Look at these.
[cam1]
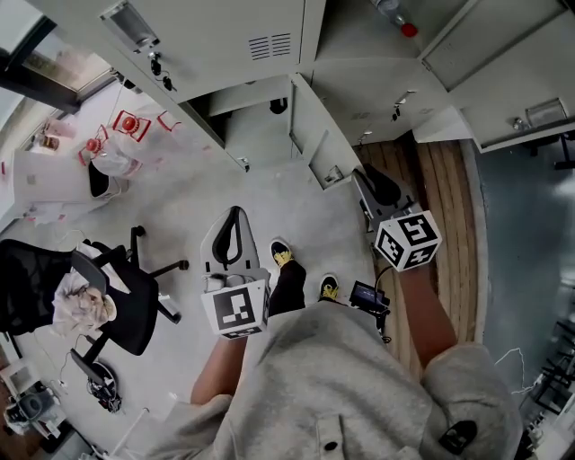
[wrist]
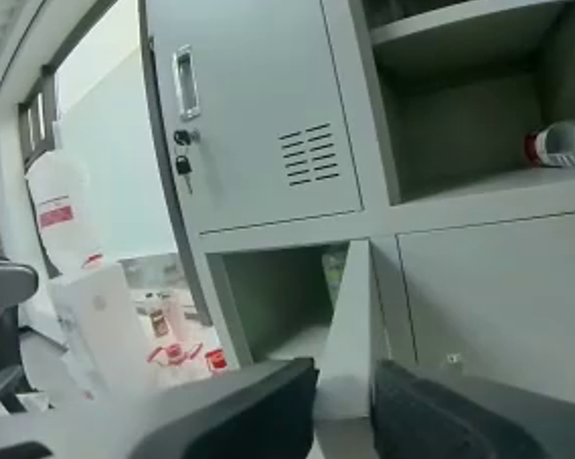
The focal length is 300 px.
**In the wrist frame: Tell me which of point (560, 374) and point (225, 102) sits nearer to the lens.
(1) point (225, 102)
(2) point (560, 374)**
2

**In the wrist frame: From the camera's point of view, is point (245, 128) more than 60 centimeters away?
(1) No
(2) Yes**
1

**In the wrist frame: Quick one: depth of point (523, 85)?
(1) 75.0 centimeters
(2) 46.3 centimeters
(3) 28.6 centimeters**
2

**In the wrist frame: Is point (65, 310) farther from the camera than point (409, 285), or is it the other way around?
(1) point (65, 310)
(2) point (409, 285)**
1

